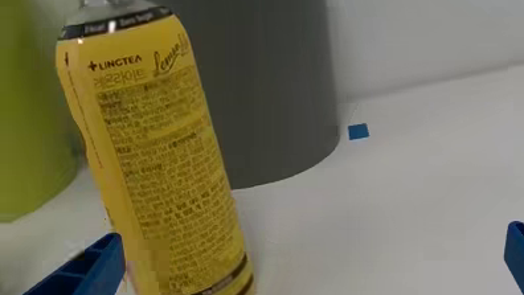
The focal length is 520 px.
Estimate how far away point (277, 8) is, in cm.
39.7
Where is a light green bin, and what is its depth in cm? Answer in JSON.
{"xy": [28, 99], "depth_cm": 48.0}
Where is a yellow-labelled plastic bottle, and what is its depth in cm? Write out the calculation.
Pixel: (158, 177)
Endpoints: (88, 152), (207, 112)
Apparent size = √((207 - 88)² + (152 - 112)²) = 126 px
Physical size ≈ 5.8 cm
Distance = focal length × physical size / apparent size = 520 × 5.8 / 126 = 23.9 cm
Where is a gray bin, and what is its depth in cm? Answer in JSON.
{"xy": [238, 32], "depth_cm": 38.9}
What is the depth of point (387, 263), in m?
0.302
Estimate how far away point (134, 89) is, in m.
0.229
